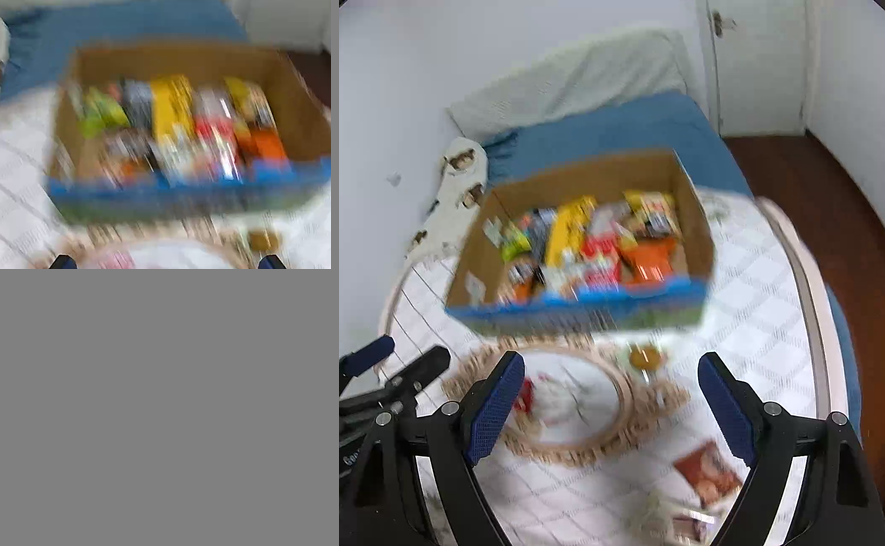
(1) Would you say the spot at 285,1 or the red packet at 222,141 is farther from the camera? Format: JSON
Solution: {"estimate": "spot at 285,1"}
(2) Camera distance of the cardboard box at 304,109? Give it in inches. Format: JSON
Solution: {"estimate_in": 13.4}
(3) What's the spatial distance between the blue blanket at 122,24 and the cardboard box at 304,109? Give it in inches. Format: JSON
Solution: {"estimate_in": 43.4}
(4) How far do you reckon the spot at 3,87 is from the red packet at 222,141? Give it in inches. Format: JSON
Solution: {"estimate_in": 39.8}
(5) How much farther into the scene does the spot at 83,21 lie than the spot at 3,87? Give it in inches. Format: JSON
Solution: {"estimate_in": 11.5}
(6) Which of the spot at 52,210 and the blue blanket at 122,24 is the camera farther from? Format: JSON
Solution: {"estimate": "blue blanket at 122,24"}
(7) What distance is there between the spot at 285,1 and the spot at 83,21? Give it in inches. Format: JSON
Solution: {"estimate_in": 55.5}
